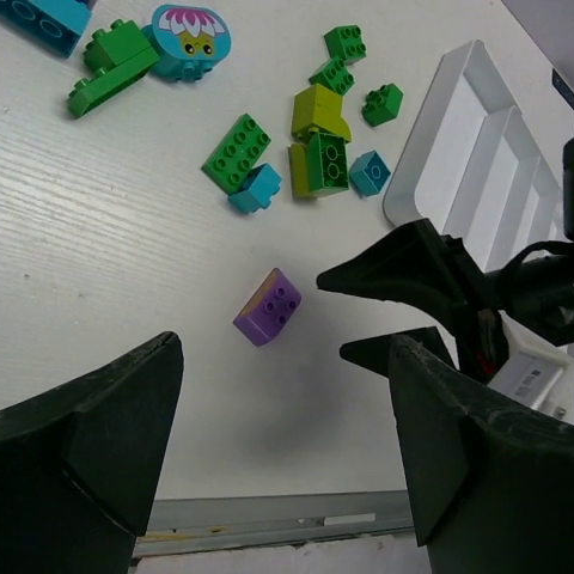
Along the image's vertical axis, the small teal lego at (x=370, y=173) is displaced from the green brick at (x=331, y=74) in this direction: down.
As viewed by the camera, the green studded lego at (x=383, y=102) sits, relative to the gripper fingers, on the right.
On the horizontal axis of the image, the green brick at (x=331, y=74) is positioned relative to the gripper on the right.
